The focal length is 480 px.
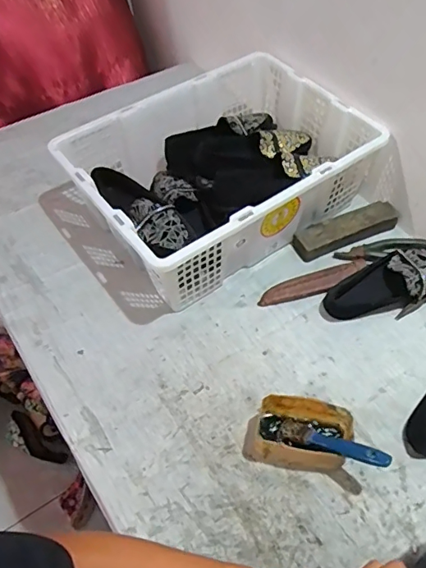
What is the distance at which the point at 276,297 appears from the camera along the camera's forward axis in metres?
0.817

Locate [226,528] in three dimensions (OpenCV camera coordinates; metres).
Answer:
(0.018, 0.315, 0.608)

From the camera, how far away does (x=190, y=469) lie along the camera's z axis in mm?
657

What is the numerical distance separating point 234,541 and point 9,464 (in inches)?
43.03

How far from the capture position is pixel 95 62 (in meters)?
1.304

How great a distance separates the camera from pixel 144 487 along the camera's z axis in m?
0.643

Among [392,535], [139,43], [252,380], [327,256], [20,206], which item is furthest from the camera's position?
[139,43]

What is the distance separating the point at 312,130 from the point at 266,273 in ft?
1.077

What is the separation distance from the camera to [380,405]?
2.287ft

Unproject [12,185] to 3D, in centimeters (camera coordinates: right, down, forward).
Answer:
(-42.4, -20.9, 106.4)

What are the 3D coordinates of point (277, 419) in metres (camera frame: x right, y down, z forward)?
(0.094, 0.196, 0.684)

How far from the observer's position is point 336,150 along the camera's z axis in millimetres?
930

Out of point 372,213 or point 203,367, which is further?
point 372,213

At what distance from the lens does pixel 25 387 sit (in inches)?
52.33

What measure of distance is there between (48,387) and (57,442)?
770 mm

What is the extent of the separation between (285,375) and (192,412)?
0.502ft

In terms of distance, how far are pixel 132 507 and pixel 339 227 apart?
576 millimetres

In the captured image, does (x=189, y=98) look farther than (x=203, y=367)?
Yes

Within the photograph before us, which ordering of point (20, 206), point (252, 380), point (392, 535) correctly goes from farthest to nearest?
point (20, 206) → point (252, 380) → point (392, 535)

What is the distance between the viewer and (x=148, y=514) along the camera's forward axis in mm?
622

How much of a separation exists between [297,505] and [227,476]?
3.93 inches

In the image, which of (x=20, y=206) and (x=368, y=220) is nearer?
(x=368, y=220)

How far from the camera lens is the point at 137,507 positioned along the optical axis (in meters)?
0.628
